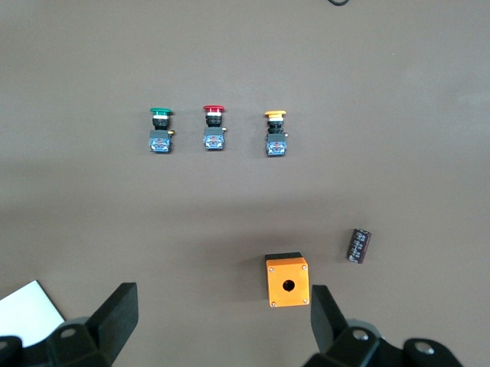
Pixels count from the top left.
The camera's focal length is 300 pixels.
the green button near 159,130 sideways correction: 14.2 cm to the left
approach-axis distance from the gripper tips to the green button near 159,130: 38.5 cm
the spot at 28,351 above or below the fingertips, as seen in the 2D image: Below
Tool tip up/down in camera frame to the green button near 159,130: Up
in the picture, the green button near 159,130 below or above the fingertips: Above
